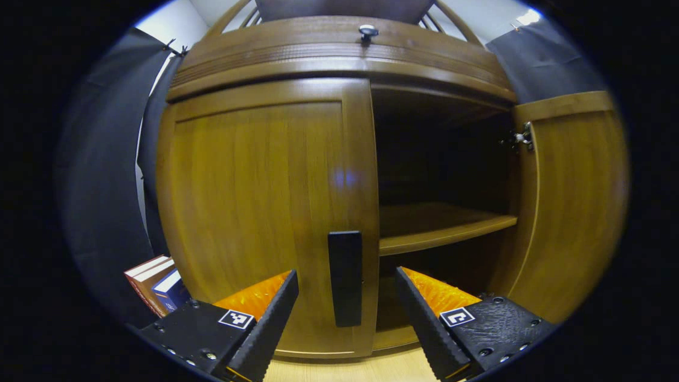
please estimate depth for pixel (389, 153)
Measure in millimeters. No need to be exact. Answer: Pixel (389, 153) sits about 489 mm away.
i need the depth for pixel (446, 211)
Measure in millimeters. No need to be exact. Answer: Maybe 342 mm.
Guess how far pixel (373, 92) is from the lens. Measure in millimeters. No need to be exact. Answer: 196 mm from the camera.
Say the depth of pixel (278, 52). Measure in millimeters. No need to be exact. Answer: 160 mm, roughly.
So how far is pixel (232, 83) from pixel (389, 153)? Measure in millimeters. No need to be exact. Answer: ~416 mm
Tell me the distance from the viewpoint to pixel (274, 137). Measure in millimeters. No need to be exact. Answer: I'd estimate 174 mm.
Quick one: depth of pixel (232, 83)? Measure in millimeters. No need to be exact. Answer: About 158 mm.
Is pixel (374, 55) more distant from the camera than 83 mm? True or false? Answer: true
